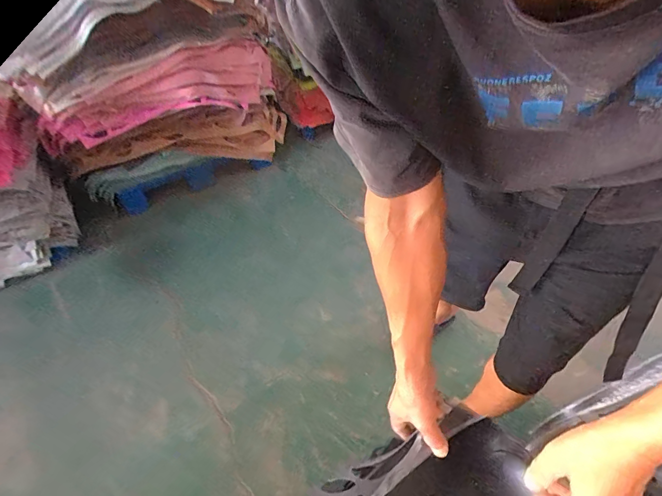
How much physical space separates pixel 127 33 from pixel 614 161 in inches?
57.34

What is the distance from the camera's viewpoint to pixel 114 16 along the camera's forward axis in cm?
120.3

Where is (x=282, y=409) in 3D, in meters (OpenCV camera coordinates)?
(-0.147, 0.487, 1.106)

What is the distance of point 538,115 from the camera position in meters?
0.257

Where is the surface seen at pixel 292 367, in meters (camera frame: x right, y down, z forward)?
(-0.127, 0.396, 1.220)

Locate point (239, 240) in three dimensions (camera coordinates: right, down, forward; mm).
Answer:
(-430, -36, 1731)

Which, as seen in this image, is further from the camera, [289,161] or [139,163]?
[289,161]

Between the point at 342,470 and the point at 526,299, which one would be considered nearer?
the point at 526,299

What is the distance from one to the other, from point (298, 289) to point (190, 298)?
0.463 meters

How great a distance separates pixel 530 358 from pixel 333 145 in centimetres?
177.3

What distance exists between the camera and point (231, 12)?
142.2cm

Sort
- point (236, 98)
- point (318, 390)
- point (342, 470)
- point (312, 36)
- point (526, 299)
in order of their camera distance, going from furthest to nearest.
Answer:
1. point (236, 98)
2. point (318, 390)
3. point (342, 470)
4. point (526, 299)
5. point (312, 36)

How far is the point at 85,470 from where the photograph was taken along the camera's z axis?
1.225m

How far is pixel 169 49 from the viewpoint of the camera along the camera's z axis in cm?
139.2

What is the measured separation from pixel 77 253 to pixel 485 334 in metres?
1.879

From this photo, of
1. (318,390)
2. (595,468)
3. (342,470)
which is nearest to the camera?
(595,468)

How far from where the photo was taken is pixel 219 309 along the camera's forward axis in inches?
63.27

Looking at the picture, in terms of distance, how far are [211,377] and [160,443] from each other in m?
0.387

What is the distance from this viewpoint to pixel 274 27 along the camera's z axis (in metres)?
1.942

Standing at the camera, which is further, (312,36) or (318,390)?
(318,390)

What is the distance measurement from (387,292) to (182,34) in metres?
1.483

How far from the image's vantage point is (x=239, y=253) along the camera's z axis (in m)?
1.769

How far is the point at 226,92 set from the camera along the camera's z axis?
1.656 m
